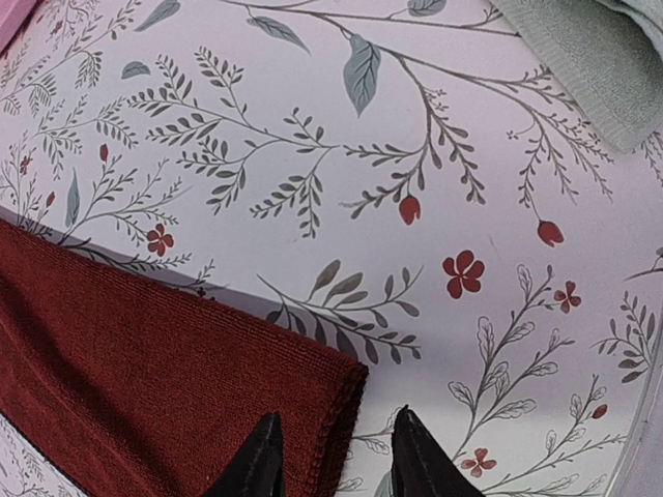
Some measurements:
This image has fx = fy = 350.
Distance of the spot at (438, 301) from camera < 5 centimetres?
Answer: no
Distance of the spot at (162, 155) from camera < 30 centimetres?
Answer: yes
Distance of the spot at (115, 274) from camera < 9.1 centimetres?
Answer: no
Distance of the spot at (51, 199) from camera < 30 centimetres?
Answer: yes
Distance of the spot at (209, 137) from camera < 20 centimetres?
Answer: yes
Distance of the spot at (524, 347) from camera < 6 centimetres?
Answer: no
